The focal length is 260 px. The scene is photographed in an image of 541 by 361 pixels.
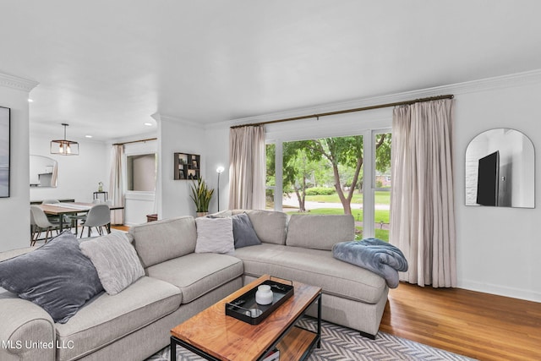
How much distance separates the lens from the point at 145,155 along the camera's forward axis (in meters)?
7.17

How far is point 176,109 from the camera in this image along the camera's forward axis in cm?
436

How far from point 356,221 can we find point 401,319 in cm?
166

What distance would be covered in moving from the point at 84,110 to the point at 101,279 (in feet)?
12.0

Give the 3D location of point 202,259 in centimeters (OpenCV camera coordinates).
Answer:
(-71, 83, 274)

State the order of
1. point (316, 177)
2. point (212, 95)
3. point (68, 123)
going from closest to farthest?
point (212, 95) < point (316, 177) < point (68, 123)

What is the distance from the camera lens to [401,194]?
139 inches

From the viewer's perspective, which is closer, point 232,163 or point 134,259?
point 134,259

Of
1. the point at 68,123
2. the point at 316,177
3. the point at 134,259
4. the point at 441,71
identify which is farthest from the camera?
the point at 68,123

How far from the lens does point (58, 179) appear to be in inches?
269

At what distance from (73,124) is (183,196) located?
2850 mm

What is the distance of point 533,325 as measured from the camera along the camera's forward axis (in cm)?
244

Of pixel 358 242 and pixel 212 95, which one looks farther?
pixel 212 95

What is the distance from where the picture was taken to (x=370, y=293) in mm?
2219

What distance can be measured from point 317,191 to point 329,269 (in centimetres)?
211

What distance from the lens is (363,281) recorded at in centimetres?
228

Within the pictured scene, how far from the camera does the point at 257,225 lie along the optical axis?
3592 millimetres

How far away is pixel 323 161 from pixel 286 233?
1.53 metres

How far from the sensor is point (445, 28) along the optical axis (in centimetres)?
203

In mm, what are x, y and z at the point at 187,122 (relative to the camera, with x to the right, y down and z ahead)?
(-1644, -1151, 5195)

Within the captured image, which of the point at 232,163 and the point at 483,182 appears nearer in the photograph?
the point at 483,182

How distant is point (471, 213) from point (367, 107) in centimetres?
188

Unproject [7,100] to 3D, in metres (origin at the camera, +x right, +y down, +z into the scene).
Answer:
(-2.93, -0.89, 2.93)
